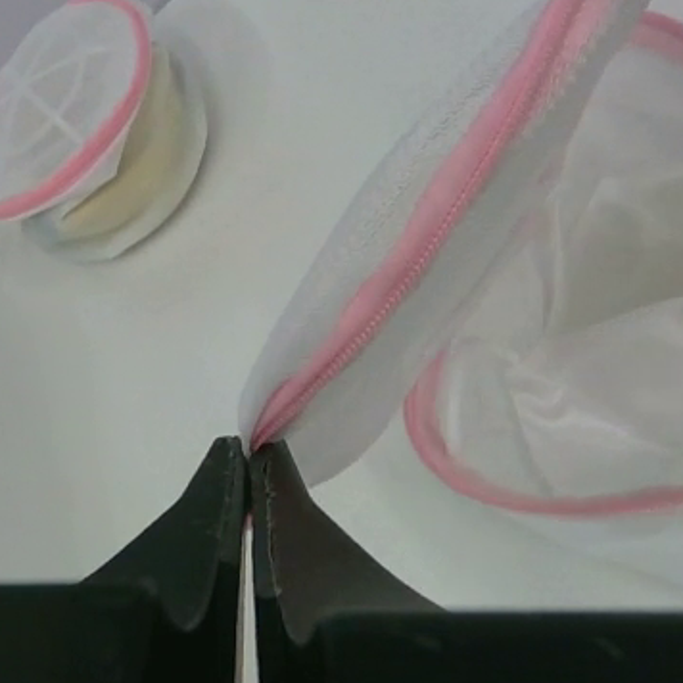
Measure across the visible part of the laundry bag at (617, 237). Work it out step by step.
True span ≈ 24.7 cm
Endpoints: (537, 528), (678, 21)
Apparent span = √((678 - 537)² + (528 - 21)²) = 526 px
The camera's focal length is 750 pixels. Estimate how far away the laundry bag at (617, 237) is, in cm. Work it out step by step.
Distance = focal length × true span / apparent span = 750 × 24.7 / 526 = 35.2 cm
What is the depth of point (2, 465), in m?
0.521
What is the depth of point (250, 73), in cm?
50.3
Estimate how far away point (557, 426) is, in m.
0.332
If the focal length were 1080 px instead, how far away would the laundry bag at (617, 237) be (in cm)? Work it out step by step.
Distance = focal length × true span / apparent span = 1080 × 24.7 / 526 = 50.7 cm
